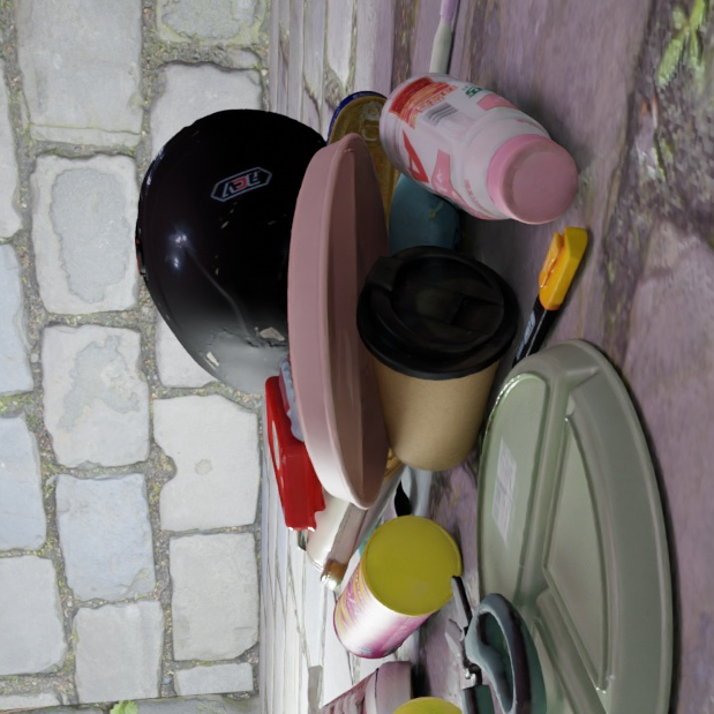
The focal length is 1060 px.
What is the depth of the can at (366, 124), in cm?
91.9
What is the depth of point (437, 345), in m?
0.597
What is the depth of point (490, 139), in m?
0.545
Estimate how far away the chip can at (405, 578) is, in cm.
83.0
